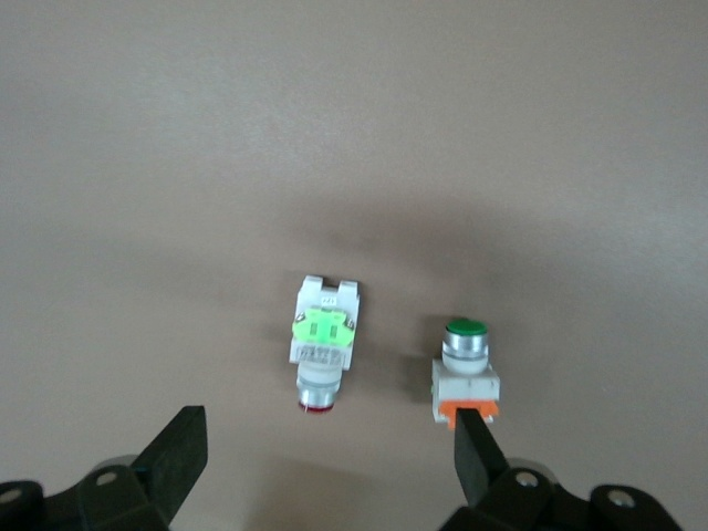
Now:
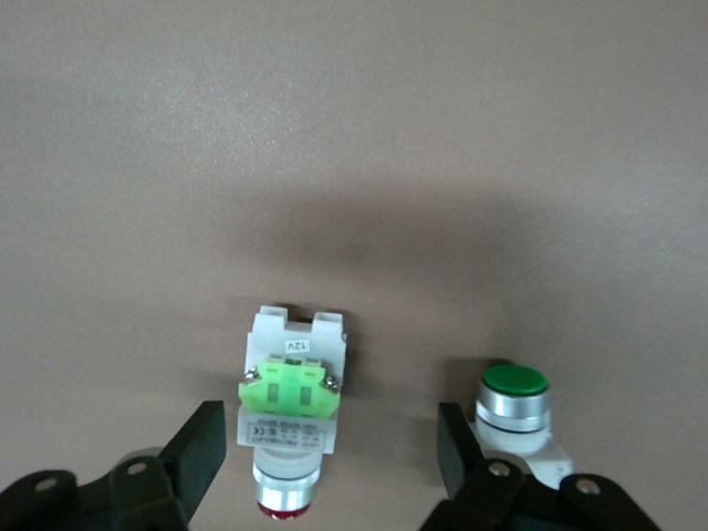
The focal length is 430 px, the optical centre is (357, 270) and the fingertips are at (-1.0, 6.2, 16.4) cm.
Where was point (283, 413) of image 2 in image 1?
[319, 342]
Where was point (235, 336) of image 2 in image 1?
[287, 295]
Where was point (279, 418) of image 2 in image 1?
[316, 345]
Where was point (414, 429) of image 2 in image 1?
[402, 361]
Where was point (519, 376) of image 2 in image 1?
[469, 325]
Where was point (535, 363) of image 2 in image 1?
[483, 319]
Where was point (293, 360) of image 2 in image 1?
[326, 309]
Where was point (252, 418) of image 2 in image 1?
[300, 344]
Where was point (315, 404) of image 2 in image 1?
[339, 337]
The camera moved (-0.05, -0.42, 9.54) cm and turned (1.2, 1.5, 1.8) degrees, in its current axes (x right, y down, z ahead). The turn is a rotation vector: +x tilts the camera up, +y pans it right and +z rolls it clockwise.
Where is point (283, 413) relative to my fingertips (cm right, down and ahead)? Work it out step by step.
Same point in image 1: (319, 342)
Lens distortion: small
Without the rotation = (319, 342) rotated by (-1.2, -1.5, -1.8) degrees = (310, 353)
Parallax in y = 353 - 413 = -60 px
Pixels from centre = 353 - 270 = 83 px
Depth = (focal length * move down - pixels from centre * move ahead) / parallax = (430 * (-0.42) - 83 * 9.54) / (-60) = (-180.6 - 791.82) / (-60) = -972.42 / (-60) = 16.2 cm
Right of the camera = (x - centre x) * depth / focal length = (283 - 357) * 16.2 / 430 = -2.8 cm
Down from the camera = (y - centre y) * depth / focal length = (413 - 270) * 16.2 / 430 = 5.4 cm
Offset = (right, down, depth) - fingertips = (-2.8, 5.4, 16.2) - (-1.0, 6.2, 16.4) = (-1.8, -0.8, -0.2) cm
Between the fingers? yes
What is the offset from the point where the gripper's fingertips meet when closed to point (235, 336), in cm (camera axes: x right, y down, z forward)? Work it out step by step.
Same point in image 1: (287, 295)
Lens distortion: small
Without the rotation = (287, 295) rotated by (-1.2, -1.5, -1.8) degrees = (276, 307)
Parallax in x = 276 - 235 = 41 px
Pixels from centre = 276 - 357 = -81 px
Depth = (focal length * move right - pixels from centre * move ahead) / parallax = (430 * (-0.05) - (-81) * 9.54) / 41 = (-21.5 - (-772.74)) / 41 = 751.24 / 41 = 18.3 cm
Right of the camera = (x - centre x) * depth / focal length = (235 - 357) * 18.3 / 430 = -5.2 cm
Down from the camera = (y - centre y) * depth / focal length = (336 - 270) * 18.3 / 430 = 2.8 cm
Offset = (right, down, depth) - fingertips = (-5.2, 2.8, 18.3) - (-1.0, 6.2, 16.4) = (-4.2, -3.4, 1.9) cm
Between the fingers? no
